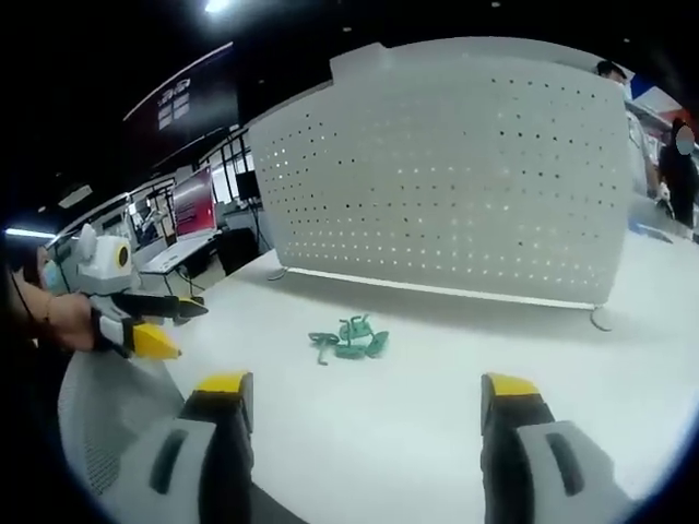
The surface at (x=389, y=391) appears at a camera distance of 23.0 cm.
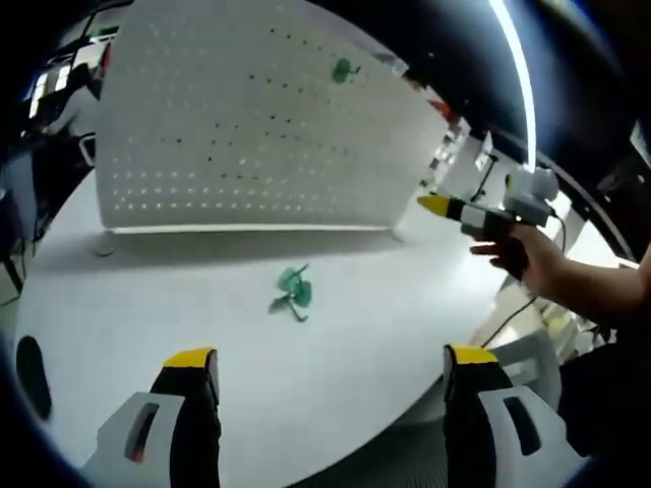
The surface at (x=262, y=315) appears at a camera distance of 25.5 cm.
